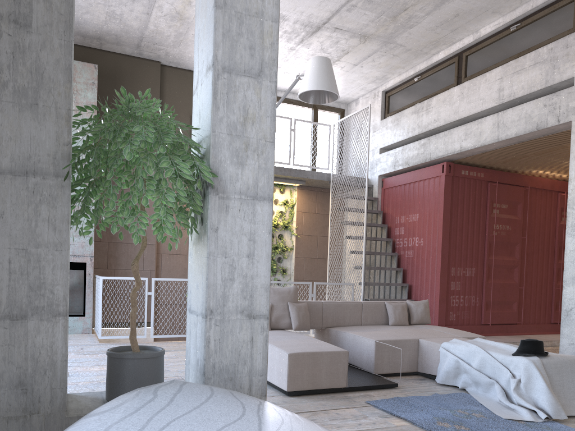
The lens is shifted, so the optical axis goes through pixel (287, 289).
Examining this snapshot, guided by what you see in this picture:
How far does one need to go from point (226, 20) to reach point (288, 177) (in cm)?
717

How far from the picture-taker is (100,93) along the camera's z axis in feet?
29.6

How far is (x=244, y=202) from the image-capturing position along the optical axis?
2.96 metres

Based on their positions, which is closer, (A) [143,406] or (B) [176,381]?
(A) [143,406]

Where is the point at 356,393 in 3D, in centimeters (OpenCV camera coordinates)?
(68, 102, 486)

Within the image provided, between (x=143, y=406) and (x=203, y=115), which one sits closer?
(x=143, y=406)

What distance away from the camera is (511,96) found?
724cm

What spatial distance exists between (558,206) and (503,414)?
23.8ft

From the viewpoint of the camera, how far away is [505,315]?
9.36 metres

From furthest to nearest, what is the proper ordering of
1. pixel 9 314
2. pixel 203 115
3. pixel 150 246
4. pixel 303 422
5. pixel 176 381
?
pixel 150 246 → pixel 203 115 → pixel 9 314 → pixel 176 381 → pixel 303 422

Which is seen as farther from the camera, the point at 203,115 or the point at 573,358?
the point at 573,358

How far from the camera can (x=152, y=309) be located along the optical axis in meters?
7.66

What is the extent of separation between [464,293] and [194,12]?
6518 millimetres

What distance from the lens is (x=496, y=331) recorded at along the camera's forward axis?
931cm

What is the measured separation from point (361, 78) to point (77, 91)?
17.7 feet

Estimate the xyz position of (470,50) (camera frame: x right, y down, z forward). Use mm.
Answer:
(3001, -3933, 8084)

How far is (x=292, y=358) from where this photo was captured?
4580 millimetres

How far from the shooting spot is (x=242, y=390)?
119 inches

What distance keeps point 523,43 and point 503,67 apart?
38 cm

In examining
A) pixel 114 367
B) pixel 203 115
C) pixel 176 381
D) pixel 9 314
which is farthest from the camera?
pixel 203 115

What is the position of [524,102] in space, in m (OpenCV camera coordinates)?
(3.52, -2.78, 7.31)

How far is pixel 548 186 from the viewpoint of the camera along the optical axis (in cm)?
971

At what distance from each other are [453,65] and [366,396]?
6498mm
